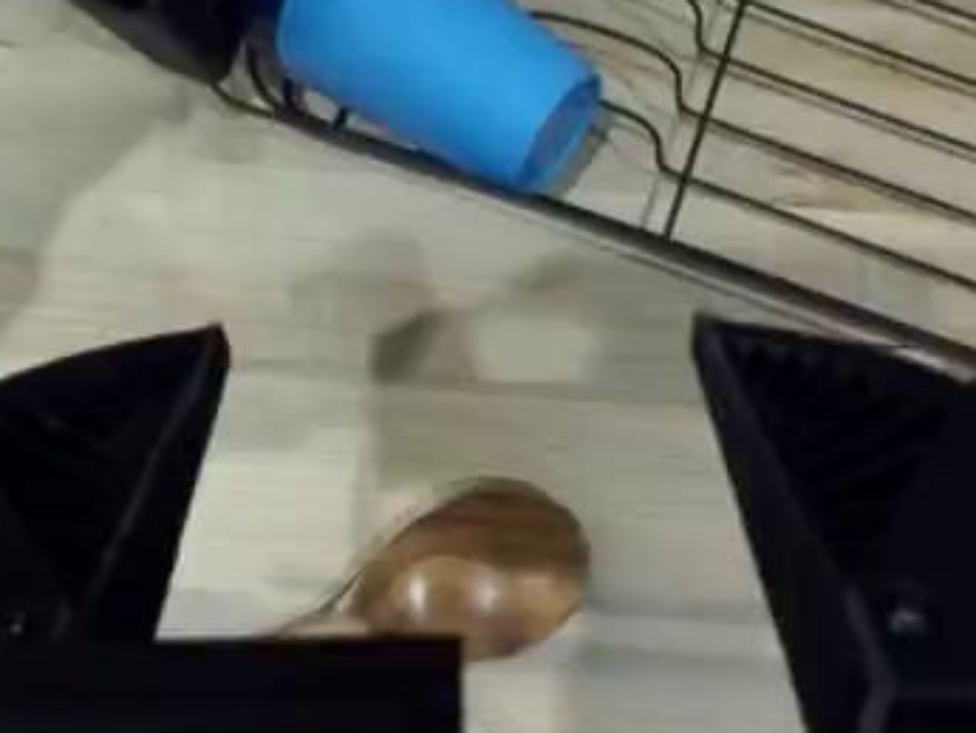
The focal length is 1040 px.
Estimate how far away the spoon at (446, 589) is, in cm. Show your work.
Actual size ~ 6.3 cm
Edge pixels: (401, 524), (492, 657)
Size in the image = sqrt((492 - 401)**2 + (657 - 524)**2) = 161 px
Depth = focal length * actual size / size in the image = 1040 * 6.3 / 161 = 40.7 cm
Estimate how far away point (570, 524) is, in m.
0.417
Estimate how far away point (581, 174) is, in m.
0.450
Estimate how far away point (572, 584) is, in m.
0.413
